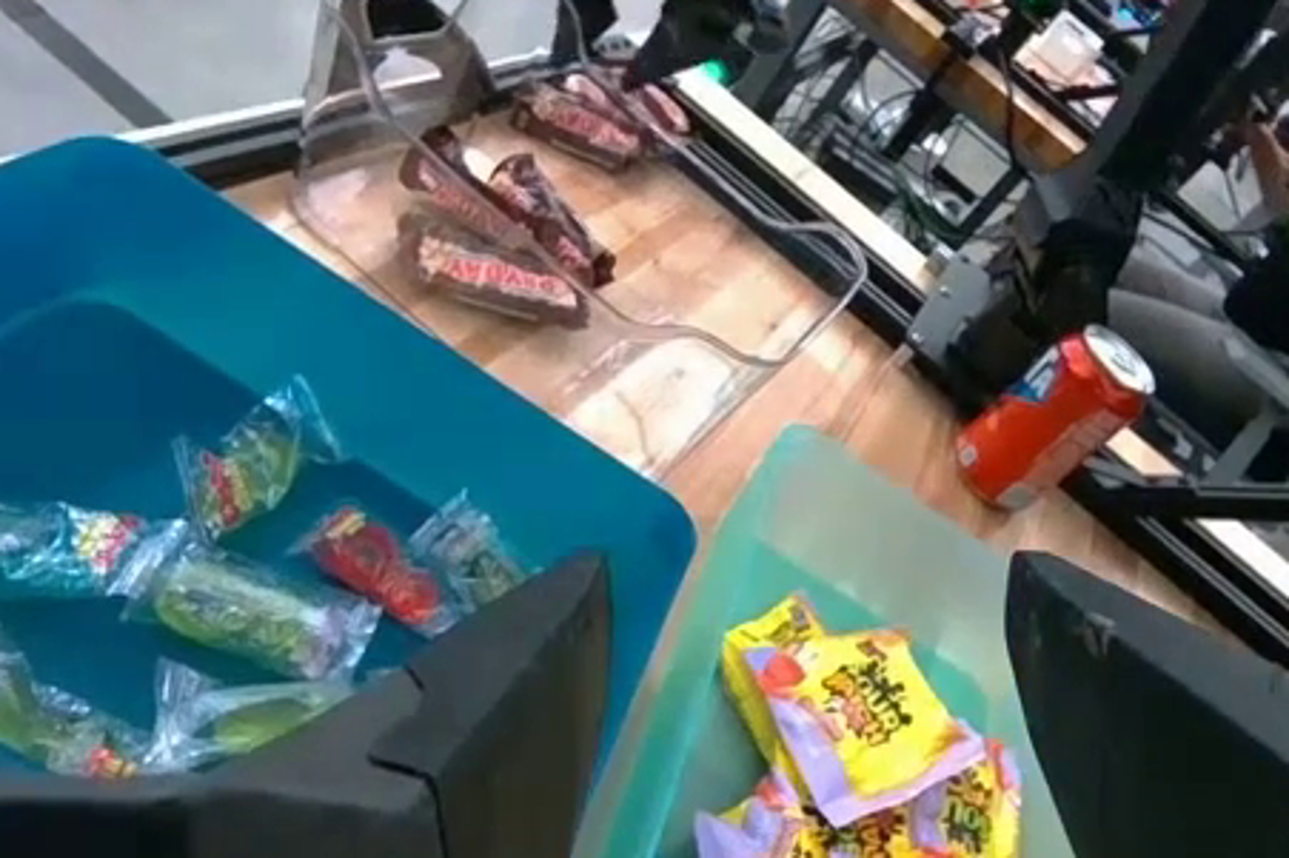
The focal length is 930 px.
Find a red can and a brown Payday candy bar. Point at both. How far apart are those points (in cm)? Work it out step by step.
Red can: at (1082, 391), depth ≈ 54.6 cm
Brown Payday candy bar: at (517, 183), depth ≈ 49.9 cm
Gap across the image ≈ 34.1 cm
Depth gap = 54.6 − 49.9 = 4.7 cm
Straight-line distance = √(gap across the image² + depth gap²) = √(34.1² + 4.7²) = 34.4 cm
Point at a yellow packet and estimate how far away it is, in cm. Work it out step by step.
Pixel: (874, 739)
Edges: (826, 636), (912, 800)
Span in the image = √((912 − 826)² + (800 − 636)²) = 185 px
Physical span ≈ 7.7 cm
Distance from the camera = focal length × physical span ÷ span in the image = 930 × 7.7 ÷ 185 = 38.7 cm
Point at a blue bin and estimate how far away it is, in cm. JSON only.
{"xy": [67, 312], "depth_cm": 33.6}
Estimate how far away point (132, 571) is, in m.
0.273
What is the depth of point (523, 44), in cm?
59.8
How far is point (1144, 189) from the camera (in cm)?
57.9
